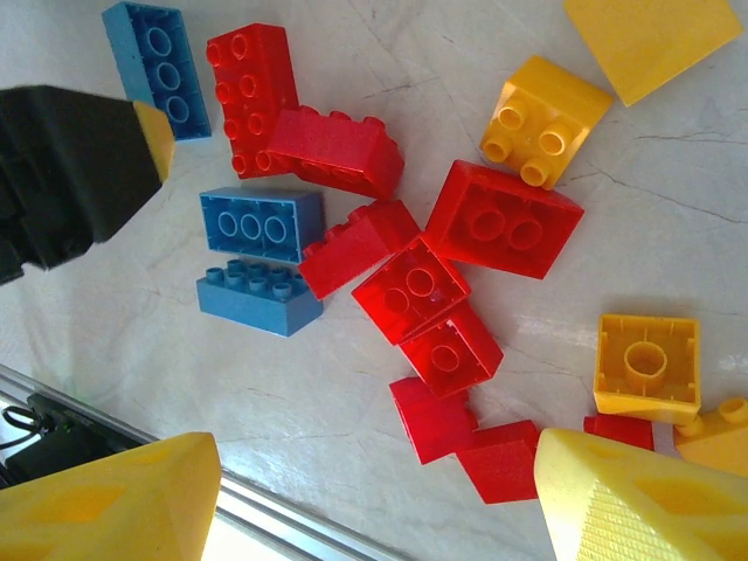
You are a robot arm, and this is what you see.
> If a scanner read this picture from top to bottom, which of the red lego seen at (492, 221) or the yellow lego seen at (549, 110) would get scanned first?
The yellow lego
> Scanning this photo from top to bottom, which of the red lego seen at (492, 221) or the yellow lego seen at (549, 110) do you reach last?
The red lego
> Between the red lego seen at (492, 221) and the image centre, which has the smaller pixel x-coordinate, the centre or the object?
The centre
